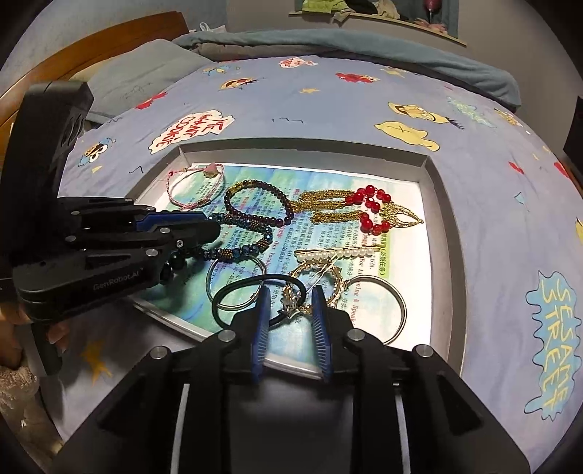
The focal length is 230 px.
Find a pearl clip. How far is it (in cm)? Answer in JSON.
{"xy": [335, 252], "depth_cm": 16.1}
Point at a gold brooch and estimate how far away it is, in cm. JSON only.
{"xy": [292, 303], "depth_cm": 13.4}
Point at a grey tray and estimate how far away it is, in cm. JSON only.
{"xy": [443, 204], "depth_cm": 14.2}
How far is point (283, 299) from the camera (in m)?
0.14
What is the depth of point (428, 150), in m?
0.24
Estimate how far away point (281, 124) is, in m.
0.31
